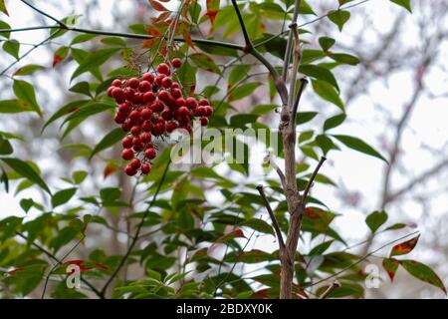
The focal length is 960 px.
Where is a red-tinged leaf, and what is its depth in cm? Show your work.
Pixel: (422, 273)
Endpoints: (399, 260), (445, 288)
Apparent size = sqrt((445 - 399)^2 + (288 - 260)^2) = 54 px
Real size: about 6.3 cm
Depth = focal length * real size / apparent size = 960 * 6.3 / 54 = 112.0 cm
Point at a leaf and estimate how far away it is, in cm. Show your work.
Pixel: (358, 146)
Endpoints: (333, 136), (386, 160)
Apparent size = sqrt((386 - 333)^2 + (160 - 136)^2) = 58 px
Real size: about 7.5 cm
Depth = focal length * real size / apparent size = 960 * 7.5 / 58 = 124.1 cm
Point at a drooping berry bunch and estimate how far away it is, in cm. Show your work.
Pixel: (153, 113)
Endpoints: (124, 170), (181, 62)
Apparent size = sqrt((181 - 124)^2 + (170 - 62)^2) = 122 px
Real size: about 12.6 cm
Depth = focal length * real size / apparent size = 960 * 12.6 / 122 = 99.1 cm
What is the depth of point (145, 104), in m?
0.985
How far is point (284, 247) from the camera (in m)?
0.916
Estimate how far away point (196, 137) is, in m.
1.248
